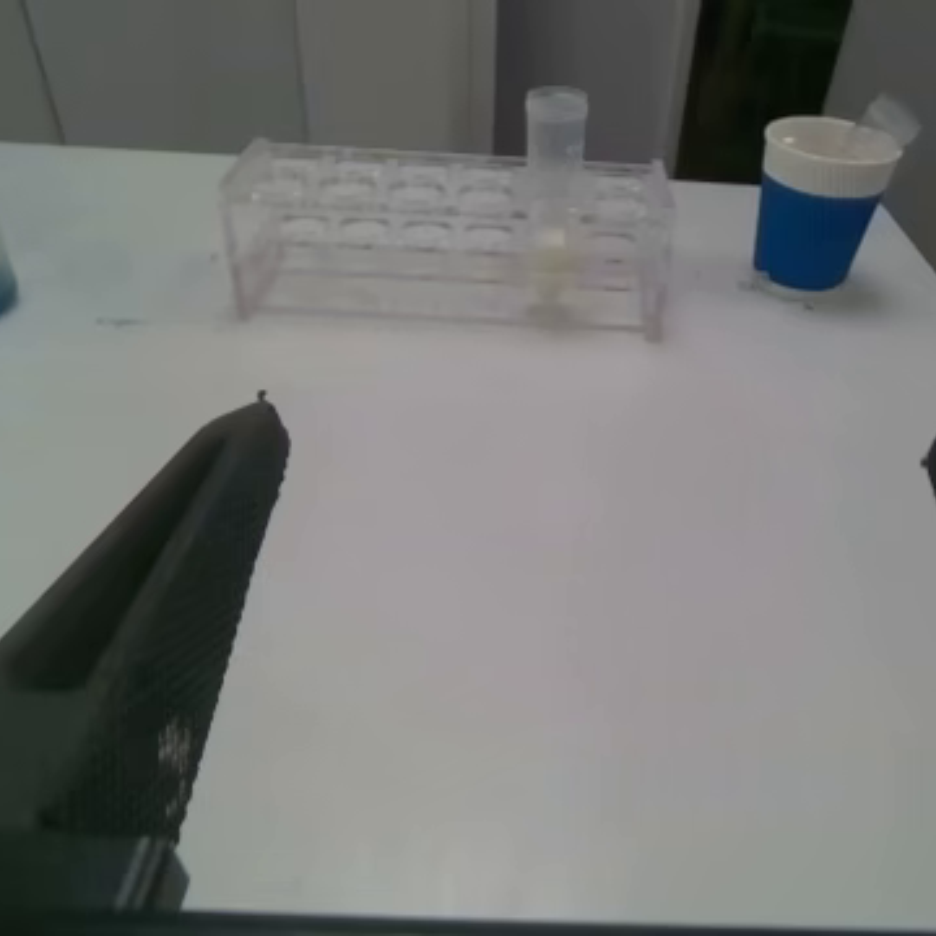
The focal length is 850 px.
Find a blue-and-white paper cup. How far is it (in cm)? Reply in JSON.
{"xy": [830, 167], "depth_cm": 46.2}
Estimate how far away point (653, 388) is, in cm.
43.8
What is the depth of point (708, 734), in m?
0.286
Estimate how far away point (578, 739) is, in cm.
28.2
